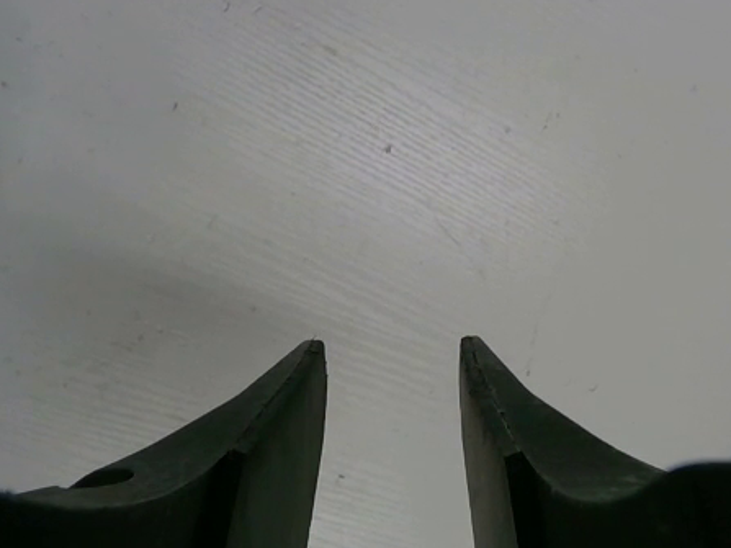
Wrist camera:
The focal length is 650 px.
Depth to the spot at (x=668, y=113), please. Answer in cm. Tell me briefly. 30 centimeters or so.
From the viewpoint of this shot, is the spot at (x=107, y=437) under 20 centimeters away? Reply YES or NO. NO
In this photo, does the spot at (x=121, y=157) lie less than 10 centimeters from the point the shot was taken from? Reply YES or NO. NO
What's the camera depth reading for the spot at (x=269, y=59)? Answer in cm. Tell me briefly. Around 26 centimeters.
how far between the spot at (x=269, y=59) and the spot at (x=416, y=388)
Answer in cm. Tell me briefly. About 15 centimeters apart.
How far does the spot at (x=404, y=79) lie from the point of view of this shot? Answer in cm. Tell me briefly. About 27 centimeters from the camera.
